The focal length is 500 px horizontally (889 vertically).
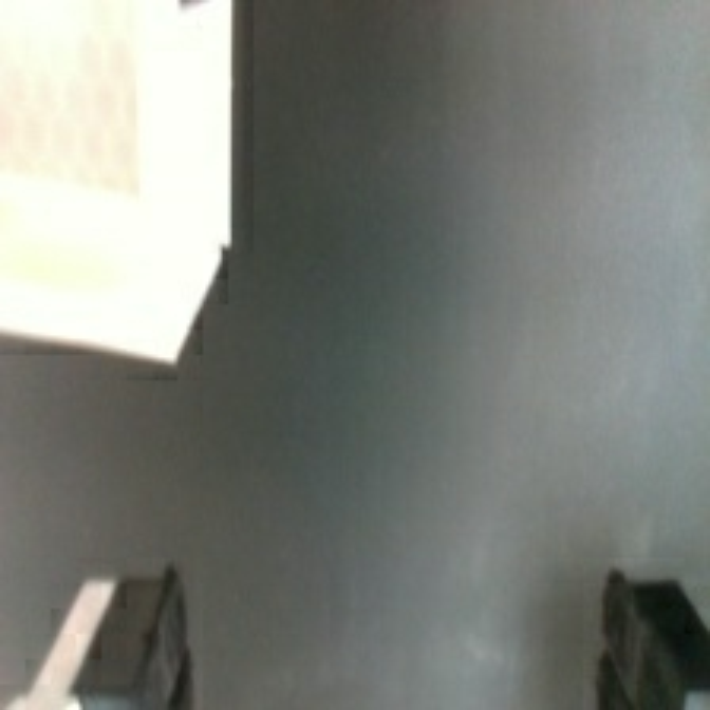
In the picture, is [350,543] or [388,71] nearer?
[388,71]

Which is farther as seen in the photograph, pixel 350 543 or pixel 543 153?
pixel 350 543

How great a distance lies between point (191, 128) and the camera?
0.120m

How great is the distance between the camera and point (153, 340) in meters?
0.090

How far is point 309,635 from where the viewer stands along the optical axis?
6.00 inches

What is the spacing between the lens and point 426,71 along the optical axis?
0.119 m

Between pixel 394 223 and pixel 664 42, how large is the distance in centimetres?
6.8

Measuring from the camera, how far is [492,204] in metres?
0.126

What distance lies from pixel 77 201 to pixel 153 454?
0.042 m

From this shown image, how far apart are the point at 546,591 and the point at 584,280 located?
5.5 centimetres

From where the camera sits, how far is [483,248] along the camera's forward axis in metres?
0.128

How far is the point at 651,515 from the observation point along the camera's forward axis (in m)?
0.146

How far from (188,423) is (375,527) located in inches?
2.16

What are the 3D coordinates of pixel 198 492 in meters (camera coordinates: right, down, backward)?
(-0.046, 0.023, -0.141)

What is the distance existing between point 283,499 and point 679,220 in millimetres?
112

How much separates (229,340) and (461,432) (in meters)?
0.065

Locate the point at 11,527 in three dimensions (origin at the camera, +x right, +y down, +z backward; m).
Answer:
(-0.099, 0.029, -0.142)

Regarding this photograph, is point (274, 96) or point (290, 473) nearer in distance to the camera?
point (274, 96)

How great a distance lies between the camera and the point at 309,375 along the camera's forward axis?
0.441ft

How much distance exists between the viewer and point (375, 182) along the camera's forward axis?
124 mm

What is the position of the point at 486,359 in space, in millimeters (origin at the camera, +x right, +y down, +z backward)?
(34, 2, -135)
